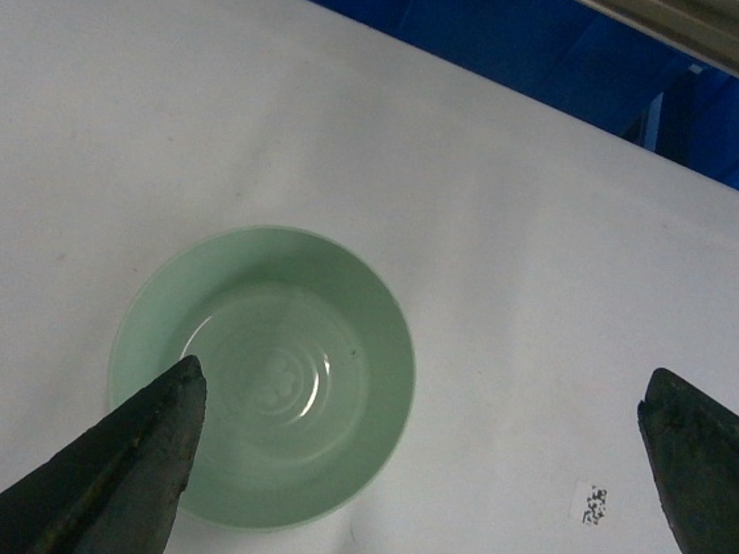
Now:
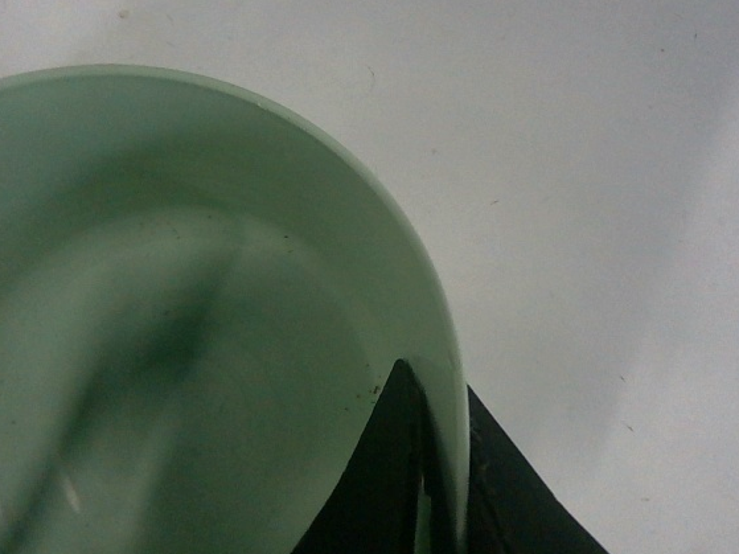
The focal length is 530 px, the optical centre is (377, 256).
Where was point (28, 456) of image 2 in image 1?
[216, 403]
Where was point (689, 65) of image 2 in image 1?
[497, 226]
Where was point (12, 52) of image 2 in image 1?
[206, 224]
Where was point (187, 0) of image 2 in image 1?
[276, 202]
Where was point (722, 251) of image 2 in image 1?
[519, 304]
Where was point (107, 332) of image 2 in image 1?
[252, 344]
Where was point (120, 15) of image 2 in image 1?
[247, 208]
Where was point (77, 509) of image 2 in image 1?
[239, 428]
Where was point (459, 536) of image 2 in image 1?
on the gripper
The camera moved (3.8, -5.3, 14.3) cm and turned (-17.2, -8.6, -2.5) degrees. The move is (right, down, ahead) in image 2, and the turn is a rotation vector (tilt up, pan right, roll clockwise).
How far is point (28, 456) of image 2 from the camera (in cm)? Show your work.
In image 1: (216, 403)
Lens distortion: small
Without the rotation = (216, 403) rotated by (17.2, 8.6, 2.5) degrees = (302, 233)
Parallax in x = 302 - 28 = 274 px
Pixels from centre = 302 - 377 = -75 px
Depth = (focal length · move right - pixels from centre · move ahead) / parallax = (530 · 3.8 - (-75) · 14.3) / 274 = (2014 - (-1072.5)) / 274 = 3086.5 / 274 = 11.3 cm
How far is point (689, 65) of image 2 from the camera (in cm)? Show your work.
In image 1: (497, 226)
Lens distortion: small
Without the rotation = (497, 226) rotated by (17.2, 8.6, 2.5) degrees = (601, 60)
Parallax in x = 601 - 689 = -88 px
Pixels from centre = 601 - 377 = 224 px
Depth = (focal length · move right - pixels from centre · move ahead) / parallax = (530 · 3.8 - 224 · 14.3) / (-88) = (2014 - 3203.2) / (-88) = -1189.2 / (-88) = 13.5 cm
